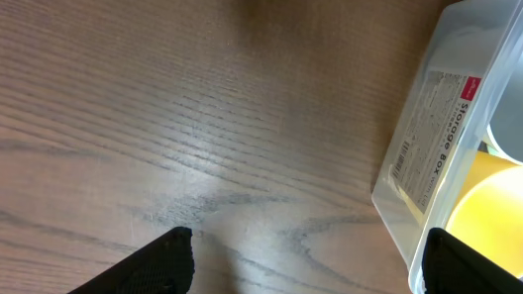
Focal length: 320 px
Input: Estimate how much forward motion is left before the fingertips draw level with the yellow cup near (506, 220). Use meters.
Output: 0.087 meters.
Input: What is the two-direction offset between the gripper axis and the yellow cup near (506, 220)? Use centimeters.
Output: Right: 13.0 centimeters, then down: 6.9 centimeters.
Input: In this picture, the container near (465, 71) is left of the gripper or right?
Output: Right.
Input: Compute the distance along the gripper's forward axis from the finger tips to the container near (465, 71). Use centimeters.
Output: 10.2 centimeters.
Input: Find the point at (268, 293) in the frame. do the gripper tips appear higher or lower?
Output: Higher.
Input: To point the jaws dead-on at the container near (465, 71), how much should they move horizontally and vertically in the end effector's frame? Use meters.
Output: Right: 0.089 meters, then up: 0.024 meters.
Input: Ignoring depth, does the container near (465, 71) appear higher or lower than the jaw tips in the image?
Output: Higher.
